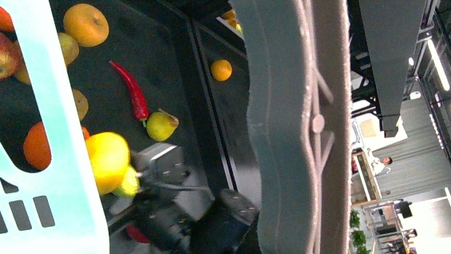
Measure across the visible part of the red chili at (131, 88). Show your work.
True size ≈ 13.9 cm
Edges: (119, 63), (145, 118)
Apparent size = sqrt((145 - 119)^2 + (118 - 63)^2) = 61 px
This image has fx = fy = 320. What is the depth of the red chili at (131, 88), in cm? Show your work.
Distance = focal length * true size / apparent size = 320 * 13.9 / 61 = 72.9 cm
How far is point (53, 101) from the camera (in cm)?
20.4
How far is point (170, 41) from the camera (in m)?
1.003
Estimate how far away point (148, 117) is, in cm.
78.3
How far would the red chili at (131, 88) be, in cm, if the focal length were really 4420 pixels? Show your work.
Distance = focal length * true size / apparent size = 4420 * 13.9 / 61 = 1007.2 cm
